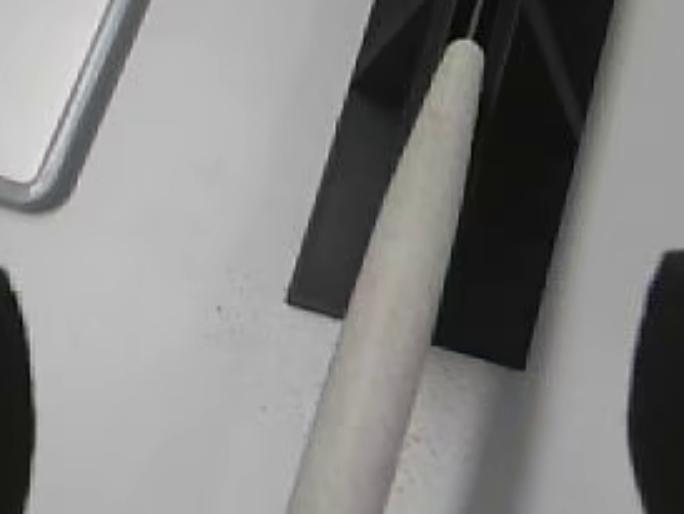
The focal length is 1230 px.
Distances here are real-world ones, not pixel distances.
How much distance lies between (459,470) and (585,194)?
0.314ft

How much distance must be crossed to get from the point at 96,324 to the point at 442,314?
4.39 inches

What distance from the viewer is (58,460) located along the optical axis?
0.399 metres

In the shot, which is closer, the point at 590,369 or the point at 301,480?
the point at 301,480

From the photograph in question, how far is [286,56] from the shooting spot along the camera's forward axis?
413 millimetres

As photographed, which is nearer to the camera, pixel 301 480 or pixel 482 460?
pixel 301 480

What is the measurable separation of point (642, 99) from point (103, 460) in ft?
0.683

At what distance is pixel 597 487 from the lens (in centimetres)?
38.8

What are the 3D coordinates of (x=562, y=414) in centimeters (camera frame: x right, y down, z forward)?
(6.8, 4.8, 39.1)

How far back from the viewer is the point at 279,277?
0.403 meters

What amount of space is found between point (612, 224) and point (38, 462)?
19.7 cm

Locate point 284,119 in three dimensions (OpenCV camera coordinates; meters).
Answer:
(-0.019, -0.046, 0.410)

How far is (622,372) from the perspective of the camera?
392mm

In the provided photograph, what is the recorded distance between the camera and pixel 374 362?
249mm

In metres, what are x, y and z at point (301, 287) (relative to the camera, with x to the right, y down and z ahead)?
(-0.013, 0.009, 0.398)

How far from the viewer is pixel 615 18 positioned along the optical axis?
0.407 meters

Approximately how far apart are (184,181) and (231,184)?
0.016 metres

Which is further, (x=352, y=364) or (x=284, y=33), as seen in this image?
(x=284, y=33)

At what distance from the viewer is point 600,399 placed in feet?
1.284

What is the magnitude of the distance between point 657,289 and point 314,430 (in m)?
0.145

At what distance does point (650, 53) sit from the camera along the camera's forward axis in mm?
404
